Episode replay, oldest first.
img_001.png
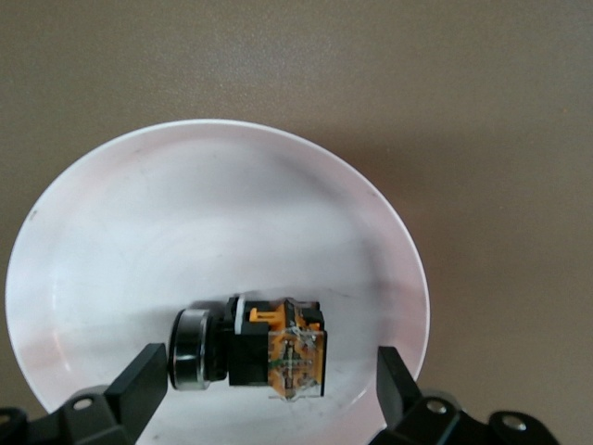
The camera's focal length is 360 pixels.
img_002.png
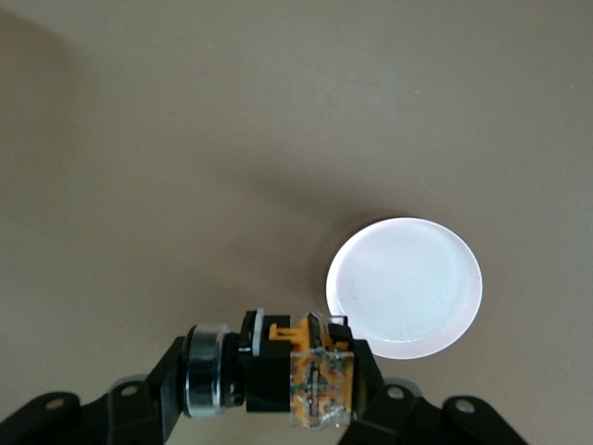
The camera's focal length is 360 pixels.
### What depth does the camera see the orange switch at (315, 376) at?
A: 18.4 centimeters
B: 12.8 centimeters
B: 12.8 centimeters

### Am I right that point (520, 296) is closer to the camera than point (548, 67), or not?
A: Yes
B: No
B: No

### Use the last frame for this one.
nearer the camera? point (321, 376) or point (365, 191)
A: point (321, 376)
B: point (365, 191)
A: point (321, 376)

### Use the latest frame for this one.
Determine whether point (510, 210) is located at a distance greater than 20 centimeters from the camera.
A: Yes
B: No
A: Yes

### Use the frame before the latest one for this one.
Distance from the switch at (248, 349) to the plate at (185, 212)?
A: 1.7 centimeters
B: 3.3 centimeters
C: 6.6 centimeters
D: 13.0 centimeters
C: 6.6 centimeters

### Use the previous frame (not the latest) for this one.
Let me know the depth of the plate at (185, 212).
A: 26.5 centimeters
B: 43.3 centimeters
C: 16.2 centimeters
C: 16.2 centimeters

